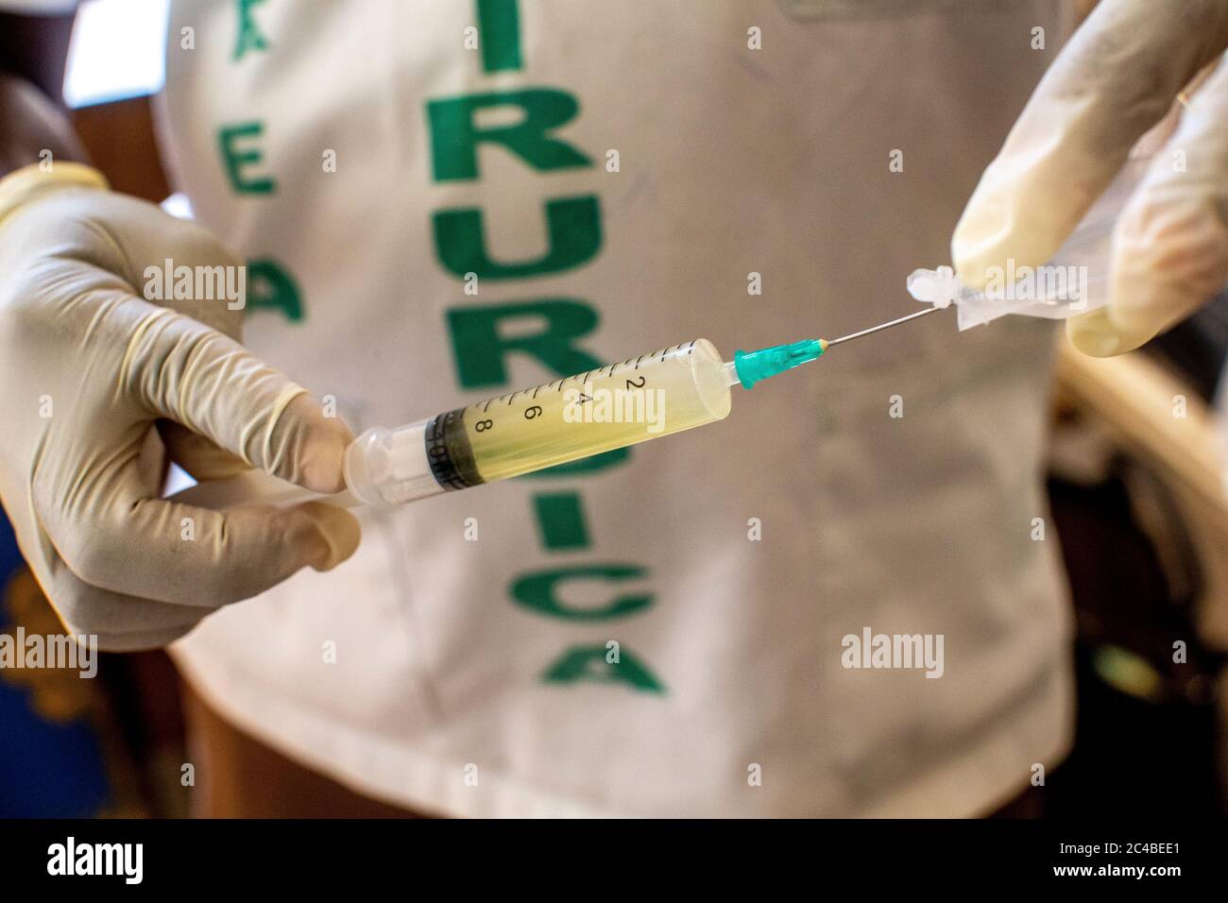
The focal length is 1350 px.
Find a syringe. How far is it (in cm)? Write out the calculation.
Position in the image: (529, 430)
Endpoints: (179, 498), (922, 314)
Size in the image = √((922 - 179)² + (498 - 314)²) = 765 px
True size ≈ 16.3 cm
Distance from the camera = focal length × true size / size in the image = 1350 × 16.3 / 765 = 28.8 cm
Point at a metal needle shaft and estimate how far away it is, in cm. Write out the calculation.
Position in the image: (882, 326)
Endpoints: (827, 344), (944, 309)
Size in the image = √((944 - 827)² + (344 - 309)²) = 122 px
True size ≈ 2.6 cm
Distance from the camera = focal length × true size / size in the image = 1350 × 2.6 / 122 = 28.8 cm
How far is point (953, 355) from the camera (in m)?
0.328
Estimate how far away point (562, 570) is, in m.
0.340
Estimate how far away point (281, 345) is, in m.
0.341
